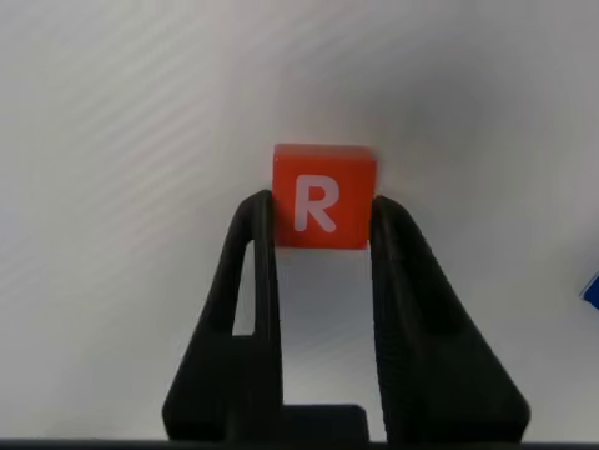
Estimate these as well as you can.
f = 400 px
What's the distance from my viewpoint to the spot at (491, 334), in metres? Estimated at 0.159 metres.
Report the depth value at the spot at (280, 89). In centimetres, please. It's 12.0 centimetres away.
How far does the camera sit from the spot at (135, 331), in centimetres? Depth: 15.1 centimetres.
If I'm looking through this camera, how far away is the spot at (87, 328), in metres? 0.150 metres, roughly.
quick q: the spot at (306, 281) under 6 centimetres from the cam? No
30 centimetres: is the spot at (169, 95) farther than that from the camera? No
